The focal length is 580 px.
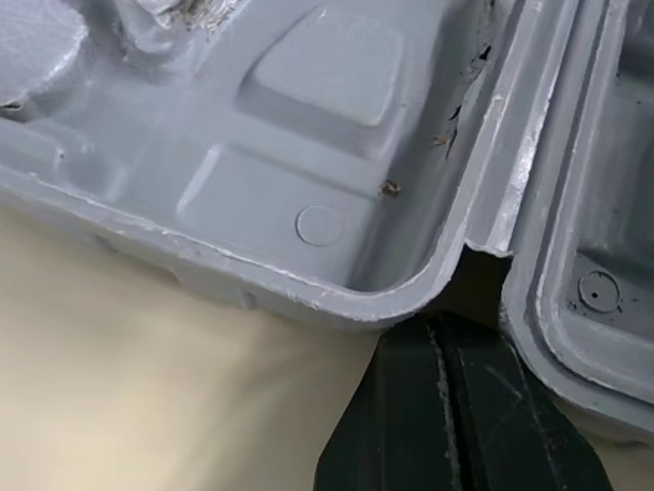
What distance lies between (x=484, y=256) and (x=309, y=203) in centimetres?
3.5

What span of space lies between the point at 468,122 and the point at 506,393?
45mm

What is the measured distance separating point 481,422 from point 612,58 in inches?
2.61

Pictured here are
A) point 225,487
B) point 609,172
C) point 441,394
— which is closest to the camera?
point 441,394

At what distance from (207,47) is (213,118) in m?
0.02

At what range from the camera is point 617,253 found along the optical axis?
0.327 ft

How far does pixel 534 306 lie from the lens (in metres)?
0.07

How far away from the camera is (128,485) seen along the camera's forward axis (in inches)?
3.48

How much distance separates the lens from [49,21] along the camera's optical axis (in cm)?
10.5

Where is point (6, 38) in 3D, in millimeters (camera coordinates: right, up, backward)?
(-53, 34, -102)

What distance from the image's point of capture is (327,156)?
0.345 feet

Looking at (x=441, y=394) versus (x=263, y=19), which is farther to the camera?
(x=263, y=19)

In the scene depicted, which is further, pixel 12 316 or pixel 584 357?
pixel 12 316

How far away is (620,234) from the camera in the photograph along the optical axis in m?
0.10

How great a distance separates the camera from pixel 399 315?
72 millimetres

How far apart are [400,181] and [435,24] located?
1.52 inches

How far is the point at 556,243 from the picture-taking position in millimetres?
76

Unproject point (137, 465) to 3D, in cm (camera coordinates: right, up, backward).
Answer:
(-2.9, -3.4, -9.0)

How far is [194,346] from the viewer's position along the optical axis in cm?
9.6

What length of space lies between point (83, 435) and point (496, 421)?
6.5 cm

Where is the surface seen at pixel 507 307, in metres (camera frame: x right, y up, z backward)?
(0.023, -0.008, -0.073)

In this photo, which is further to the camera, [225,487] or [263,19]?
[263,19]

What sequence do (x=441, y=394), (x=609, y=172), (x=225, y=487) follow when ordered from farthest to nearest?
(x=609, y=172) → (x=225, y=487) → (x=441, y=394)
